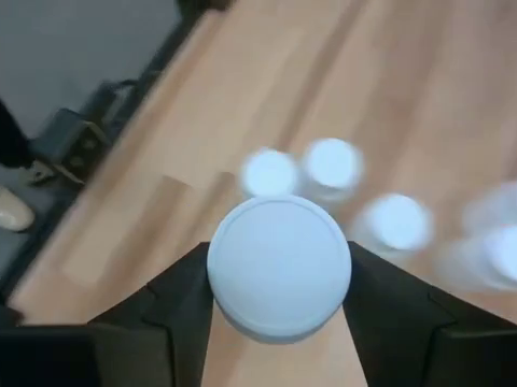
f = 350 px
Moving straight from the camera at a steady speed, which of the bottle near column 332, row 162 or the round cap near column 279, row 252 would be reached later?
the bottle
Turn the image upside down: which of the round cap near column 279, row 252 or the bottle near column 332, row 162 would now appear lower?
the bottle
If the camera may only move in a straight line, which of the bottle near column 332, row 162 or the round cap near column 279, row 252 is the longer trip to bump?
the bottle
